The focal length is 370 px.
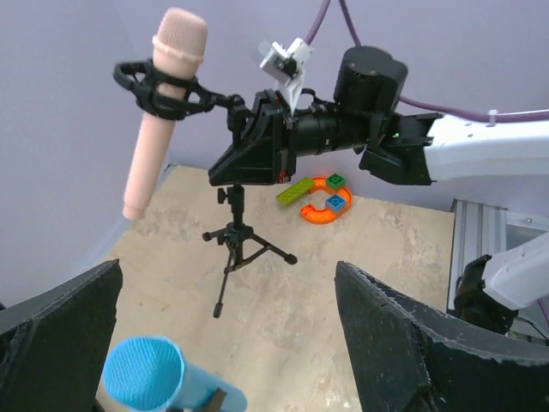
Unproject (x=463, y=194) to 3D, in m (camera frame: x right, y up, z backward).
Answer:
(0.397, 0.024, -0.806)

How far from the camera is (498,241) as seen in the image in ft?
2.434

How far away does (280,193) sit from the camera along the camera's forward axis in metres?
0.860

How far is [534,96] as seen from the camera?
0.618m

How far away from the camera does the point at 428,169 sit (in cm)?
41.8

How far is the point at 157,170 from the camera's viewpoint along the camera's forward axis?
391 millimetres

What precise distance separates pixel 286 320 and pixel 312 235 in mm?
204

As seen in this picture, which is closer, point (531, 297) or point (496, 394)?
point (496, 394)

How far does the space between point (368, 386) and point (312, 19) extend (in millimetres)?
660

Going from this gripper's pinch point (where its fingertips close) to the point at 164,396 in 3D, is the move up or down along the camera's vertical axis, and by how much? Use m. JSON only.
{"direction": "down", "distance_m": 0.096}

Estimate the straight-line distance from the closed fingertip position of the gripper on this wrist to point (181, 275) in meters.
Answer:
0.650

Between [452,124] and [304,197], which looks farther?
[304,197]

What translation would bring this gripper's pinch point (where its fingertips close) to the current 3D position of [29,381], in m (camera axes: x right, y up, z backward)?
(-0.037, -0.015, 0.068)

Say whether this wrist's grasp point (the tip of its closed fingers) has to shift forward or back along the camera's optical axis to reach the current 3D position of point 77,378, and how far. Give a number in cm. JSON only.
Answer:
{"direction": "back", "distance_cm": 4.3}

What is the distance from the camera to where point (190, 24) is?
0.321 metres

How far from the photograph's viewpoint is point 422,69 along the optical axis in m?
0.649

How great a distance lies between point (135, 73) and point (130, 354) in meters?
0.260

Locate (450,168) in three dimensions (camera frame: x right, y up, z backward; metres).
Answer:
(0.187, 0.040, -0.407)

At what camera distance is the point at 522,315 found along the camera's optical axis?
0.632 meters

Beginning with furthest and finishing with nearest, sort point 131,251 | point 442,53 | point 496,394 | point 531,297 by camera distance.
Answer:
1. point 131,251
2. point 442,53
3. point 531,297
4. point 496,394

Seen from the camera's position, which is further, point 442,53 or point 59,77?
point 59,77

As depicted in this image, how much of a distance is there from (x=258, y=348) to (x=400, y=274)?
30.1 centimetres

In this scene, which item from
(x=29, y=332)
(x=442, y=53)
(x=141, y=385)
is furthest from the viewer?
(x=442, y=53)

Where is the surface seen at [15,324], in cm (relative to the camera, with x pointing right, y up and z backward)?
(-5.9, -2.7, -7.8)

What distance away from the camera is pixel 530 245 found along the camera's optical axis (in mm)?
470

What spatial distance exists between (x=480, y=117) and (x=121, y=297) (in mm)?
689

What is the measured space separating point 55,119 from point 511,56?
0.796 m
